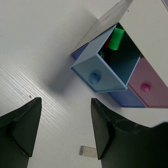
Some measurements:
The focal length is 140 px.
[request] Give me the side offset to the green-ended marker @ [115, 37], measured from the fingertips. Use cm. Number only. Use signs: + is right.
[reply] 8
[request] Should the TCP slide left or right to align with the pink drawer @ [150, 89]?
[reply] right
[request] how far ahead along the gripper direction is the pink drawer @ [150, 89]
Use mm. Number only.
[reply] 97
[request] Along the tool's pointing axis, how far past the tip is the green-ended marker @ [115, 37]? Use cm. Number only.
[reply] 11
